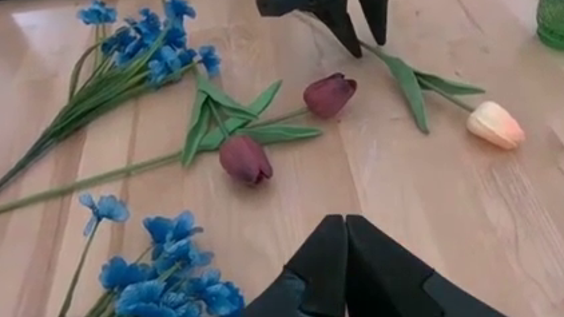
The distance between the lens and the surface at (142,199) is 36.1 cm.
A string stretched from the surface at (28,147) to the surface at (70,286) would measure 16.0 cm.
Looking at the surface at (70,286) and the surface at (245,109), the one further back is the surface at (245,109).
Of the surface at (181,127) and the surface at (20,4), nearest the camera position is the surface at (181,127).
